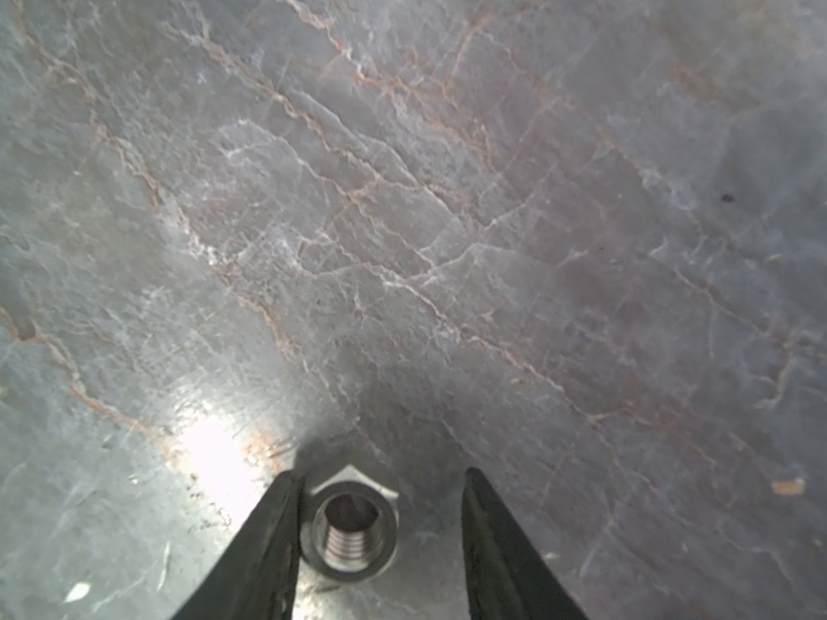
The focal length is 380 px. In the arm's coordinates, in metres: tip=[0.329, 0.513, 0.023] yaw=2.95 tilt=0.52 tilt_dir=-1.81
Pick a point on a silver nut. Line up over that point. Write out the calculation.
Silver nut: pixel (352, 529)
Spot straight below the gripper: (384, 501)
Offset right in the image ≈ -0.008 m
Offset up in the image ≈ -0.009 m
Image right, in the arm's axes = (cos(yaw), sin(yaw)) = (cos(2.95), sin(2.95)) = (-0.982, 0.190)
Image up, in the arm's axes = (-sin(yaw), cos(yaw)) = (-0.190, -0.982)
Move = offset right · image right + offset up · image up = -0.008 · (-0.982, 0.190) + (-0.009) · (-0.190, -0.982) = (0.010, 0.007) m
Goal = tip + move = (0.329, 0.513) + (0.010, 0.007) = (0.339, 0.520) m
Distance to move = √(0.010² + 0.007²) = 0.012 m
Lined up before moving (within 0.02 m)? 0.012 < 0.02, so yes
